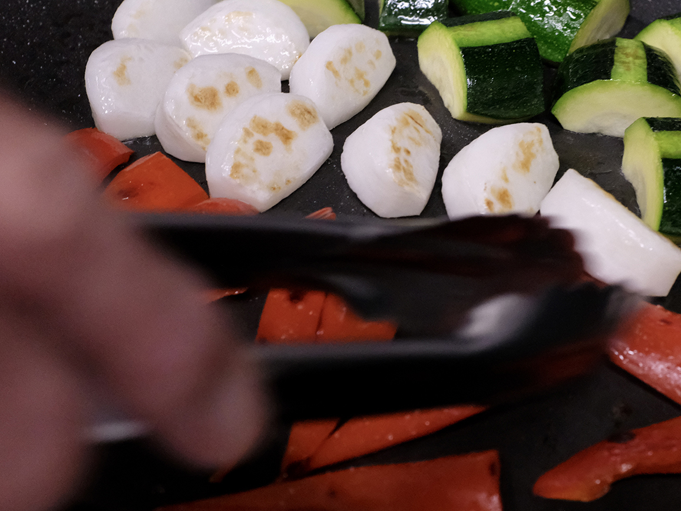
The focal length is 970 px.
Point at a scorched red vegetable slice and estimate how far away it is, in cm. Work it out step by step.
Position in the image: (374, 507)
Endpoints: (155, 510), (501, 503)
Size in pixels = sqrt((501 - 155)^2 + (510 - 503)^2) = 346 px
Real size: about 8.2 cm
Depth = focal length * real size / size in pixels = 970 * 8.2 / 346 = 23.0 cm
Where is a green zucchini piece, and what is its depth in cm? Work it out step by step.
Position in the image: (614, 87)
Endpoints: (555, 93), (677, 85)
Size in pixels = sqrt((677 - 555)^2 + (93 - 85)^2) = 122 px
Real size: about 4.1 cm
Depth = focal length * real size / size in pixels = 970 * 4.1 / 122 = 32.6 cm
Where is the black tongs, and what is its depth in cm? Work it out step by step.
Position in the image: (433, 299)
Endpoints: (143, 228), (613, 327)
Size in pixels = sqrt((613 - 143)^2 + (327 - 228)^2) = 480 px
Real size: about 10.3 cm
Depth = focal length * real size / size in pixels = 970 * 10.3 / 480 = 20.8 cm
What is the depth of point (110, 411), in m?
0.192
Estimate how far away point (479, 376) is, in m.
0.201
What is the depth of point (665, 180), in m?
0.294
